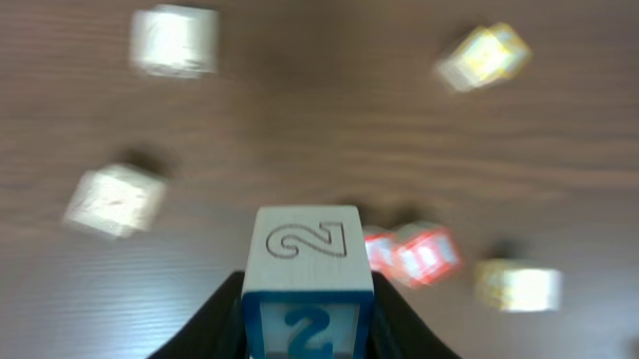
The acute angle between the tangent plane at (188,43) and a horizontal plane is 67 degrees.
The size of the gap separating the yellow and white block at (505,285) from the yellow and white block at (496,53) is 13.1 centimeters.
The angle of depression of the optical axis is 75 degrees.
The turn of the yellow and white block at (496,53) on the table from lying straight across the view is 27 degrees.
